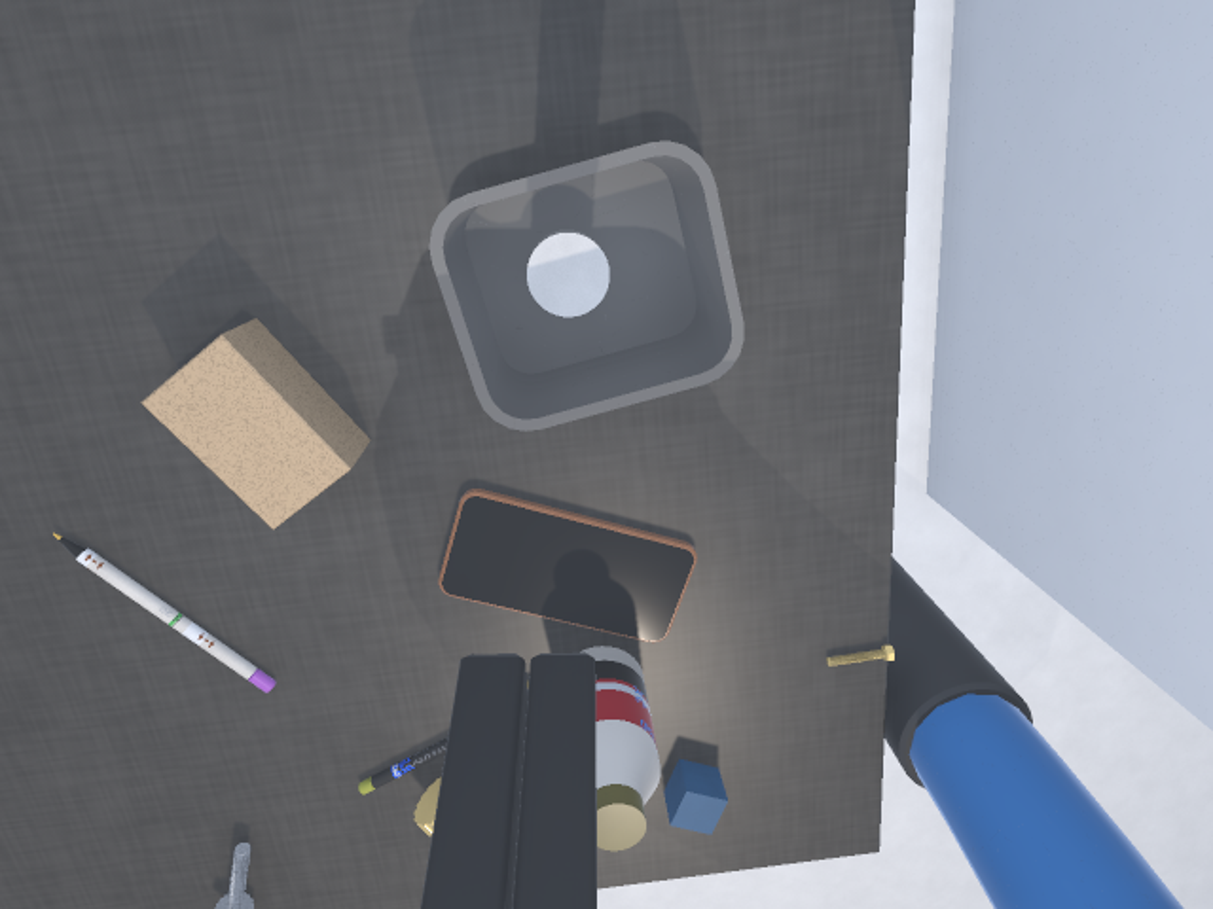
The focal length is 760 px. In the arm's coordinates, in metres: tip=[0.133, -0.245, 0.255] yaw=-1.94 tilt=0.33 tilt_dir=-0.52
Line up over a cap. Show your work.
Cap: pixel (567, 273)
Going straight down, the gripper lands at: (544, 326)
Gap right in the picture ≈ 0.012 m
Gap up in the picture ≈ 0.030 m
Picture right, in the arm's axes = (cos(yaw), sin(yaw)) = (cos(-1.94), sin(-1.94)) = (-0.361, -0.933)
Picture up, in the arm's axes = (-sin(yaw), cos(yaw)) = (0.933, -0.361)
Move = gap right · picture right + gap up · picture up = 0.012 · (-0.361, -0.933) + 0.030 · (0.933, -0.361) = (0.024, -0.022) m
New position = tip + move = (0.133, -0.245) + (0.024, -0.022) = (0.157, -0.267) m
Length of the move = √(0.024² + (-0.022)²) = 0.033 m
Lined up before the move (within 0.02 m)? 0.033 ≥ 0.02, so no
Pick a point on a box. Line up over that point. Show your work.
Box: pixel (258, 421)
Going straight down, the gripper lands at: (544, 326)
Gap right in the picture ≈ -0.137 m
Gap up in the picture ≈ -0.036 m
Picture right, in the arm's axes = (cos(yaw), sin(yaw)) = (cos(-1.94), sin(-1.94)) = (-0.361, -0.933)
Picture up, in the arm's axes = (-sin(yaw), cos(yaw)) = (0.933, -0.361)
Move = gap right · picture right + gap up · picture up = -0.137 · (-0.361, -0.933) + (-0.036) · (0.933, -0.361) = (0.016, 0.141) m
New position = tip + move = (0.133, -0.245) + (0.016, 0.141) = (0.149, -0.104) m
Length of the move = √(0.016² + 0.141²) = 0.142 m
Lined up before the move (within 0.02 m)? 0.142 ≥ 0.02, so no
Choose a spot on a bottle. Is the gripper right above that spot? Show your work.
Bottle: pixel (622, 748)
Going straight down, the gripper lands at: (544, 326)
Gap right in the picture ≈ 0.035 m
Gap up in the picture ≈ -0.205 m
Picture right, in the arm's axes = (cos(yaw), sin(yaw)) = (cos(-1.94), sin(-1.94)) = (-0.361, -0.933)
Picture up, in the arm's axes = (-sin(yaw), cos(yaw)) = (0.933, -0.361)
Move = gap right · picture right + gap up · picture up = 0.035 · (-0.361, -0.933) + (-0.205) · (0.933, -0.361) = (-0.204, 0.041) m
New position = tip + move = (0.133, -0.245) + (-0.204, 0.041) = (-0.071, -0.204) m
Length of the move = √((-0.204)² + 0.041²) = 0.208 m
Lined up (within 0.02 m)? 0.208 ≥ 0.02, so no
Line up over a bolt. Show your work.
Bolt: pixel (863, 656)
Going straight down, the gripper lands at: (544, 326)
Gap right in the picture ≈ 0.197 m
Gap up in the picture ≈ -0.211 m
Picture right, in the arm's axes = (cos(yaw), sin(yaw)) = (cos(-1.94), sin(-1.94)) = (-0.361, -0.933)
Picture up, in the arm's axes = (-sin(yaw), cos(yaw)) = (0.933, -0.361)
Move = gap right · picture right + gap up · picture up = 0.197 · (-0.361, -0.933) + (-0.211) · (0.933, -0.361) = (-0.268, -0.108) m
New position = tip + move = (0.133, -0.245) + (-0.268, -0.108) = (-0.135, -0.353) m
Length of the move = √((-0.268)² + (-0.108)²) = 0.289 m
Lined up before the move (within 0.02 m)? 0.289 ≥ 0.02, so no
